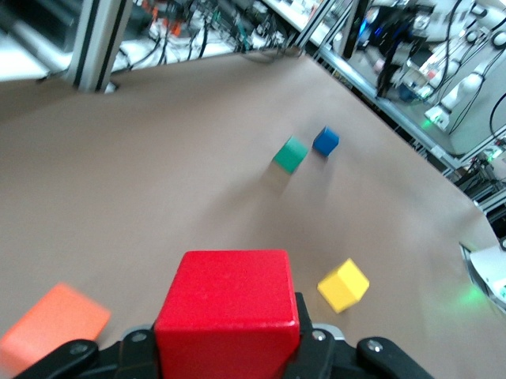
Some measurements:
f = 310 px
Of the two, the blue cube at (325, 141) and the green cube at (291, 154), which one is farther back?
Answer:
blue cube
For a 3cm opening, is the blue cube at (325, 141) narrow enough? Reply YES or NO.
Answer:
NO
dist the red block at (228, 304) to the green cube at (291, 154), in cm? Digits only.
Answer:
55.6
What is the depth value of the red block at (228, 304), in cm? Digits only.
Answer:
10.9
